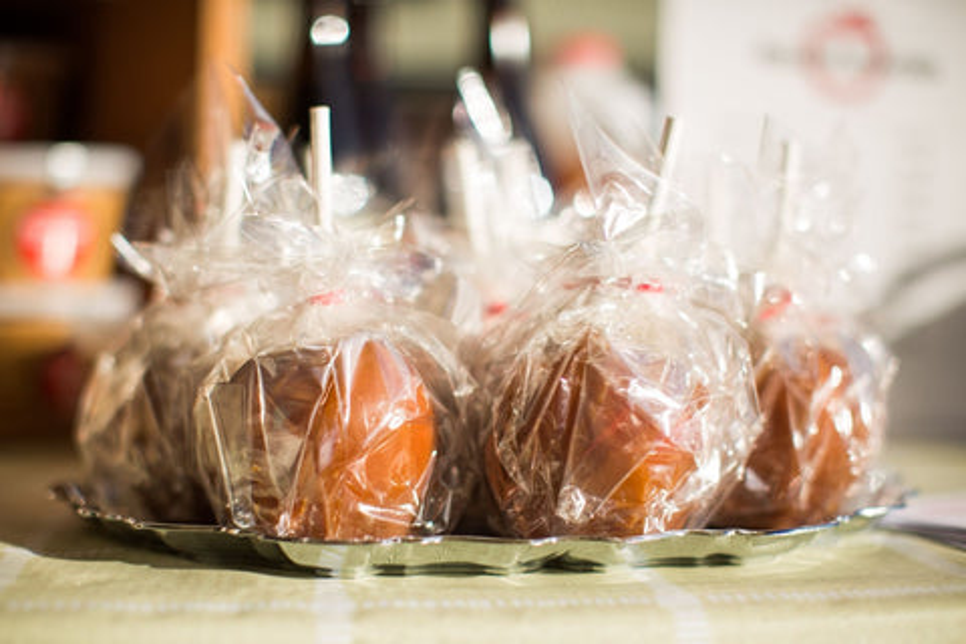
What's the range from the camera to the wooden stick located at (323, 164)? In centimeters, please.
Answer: 53.4
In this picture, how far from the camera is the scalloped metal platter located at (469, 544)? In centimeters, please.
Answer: 49.5
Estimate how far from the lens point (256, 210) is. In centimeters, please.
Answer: 55.1
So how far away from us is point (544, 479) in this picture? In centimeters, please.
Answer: 51.8
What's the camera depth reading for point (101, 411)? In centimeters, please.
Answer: 60.3
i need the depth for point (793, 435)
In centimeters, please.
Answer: 54.6
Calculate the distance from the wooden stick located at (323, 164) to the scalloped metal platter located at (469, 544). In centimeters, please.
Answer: 15.6
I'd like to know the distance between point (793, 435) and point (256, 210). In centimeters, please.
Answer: 23.0
